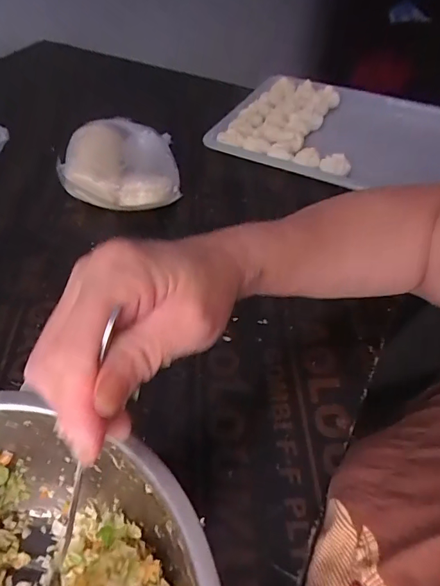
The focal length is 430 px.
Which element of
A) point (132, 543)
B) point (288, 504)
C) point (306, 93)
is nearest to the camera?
point (132, 543)

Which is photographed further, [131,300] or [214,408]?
[214,408]

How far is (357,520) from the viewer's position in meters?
0.230

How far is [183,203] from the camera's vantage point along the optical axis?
0.478 meters

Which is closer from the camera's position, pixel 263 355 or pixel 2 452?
pixel 2 452

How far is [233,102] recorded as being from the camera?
0.659m

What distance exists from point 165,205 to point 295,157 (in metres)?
0.167

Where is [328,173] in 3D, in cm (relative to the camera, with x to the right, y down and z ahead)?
(12.6, -14.0, 50.2)

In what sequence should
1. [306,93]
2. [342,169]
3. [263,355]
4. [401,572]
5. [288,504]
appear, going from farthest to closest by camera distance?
[306,93], [342,169], [263,355], [288,504], [401,572]

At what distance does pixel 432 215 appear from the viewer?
0.307m

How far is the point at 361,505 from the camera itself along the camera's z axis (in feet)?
0.766

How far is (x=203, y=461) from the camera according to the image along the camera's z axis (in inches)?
12.08

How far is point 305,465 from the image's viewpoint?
0.308 m

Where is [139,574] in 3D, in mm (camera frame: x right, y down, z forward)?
(-42, 148, 227)

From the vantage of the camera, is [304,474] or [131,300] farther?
[304,474]

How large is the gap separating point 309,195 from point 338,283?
24.8cm

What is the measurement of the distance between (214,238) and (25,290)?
0.838 ft

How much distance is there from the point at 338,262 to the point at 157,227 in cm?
24.1

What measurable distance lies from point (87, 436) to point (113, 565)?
11.4cm

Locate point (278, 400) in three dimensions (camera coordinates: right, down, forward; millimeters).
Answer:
(47, 85, 341)

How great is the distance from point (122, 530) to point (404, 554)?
6.16 inches

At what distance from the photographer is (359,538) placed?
0.226 metres

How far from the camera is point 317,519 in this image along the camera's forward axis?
0.935 ft
